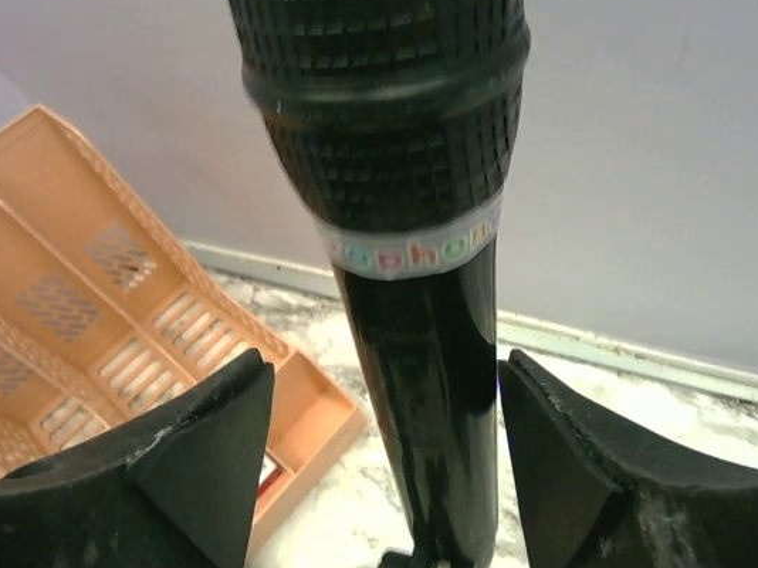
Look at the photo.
Distance from the fingertips to the microphone located at (383,51): 95 mm.
